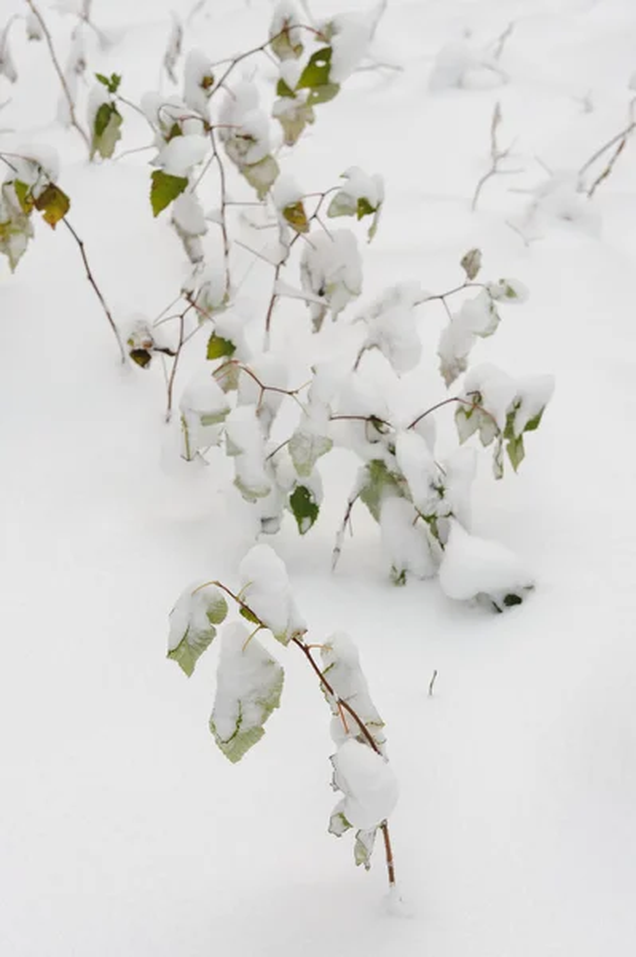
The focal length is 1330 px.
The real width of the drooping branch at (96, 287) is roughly 0.4 cm.
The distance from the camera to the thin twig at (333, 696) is 58.2 cm.
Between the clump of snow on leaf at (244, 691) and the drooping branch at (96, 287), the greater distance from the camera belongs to the drooping branch.
